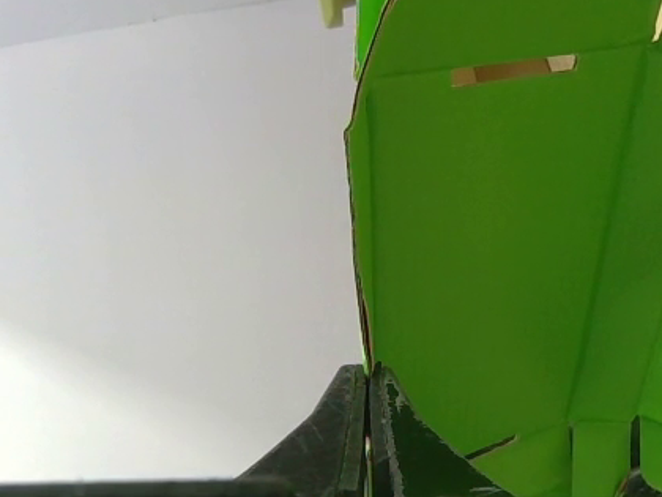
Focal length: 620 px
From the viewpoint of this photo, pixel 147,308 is 76.8 centimetres away.
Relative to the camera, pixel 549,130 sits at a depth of 14.0 centimetres.
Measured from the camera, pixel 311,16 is 81.3 centimetres away.
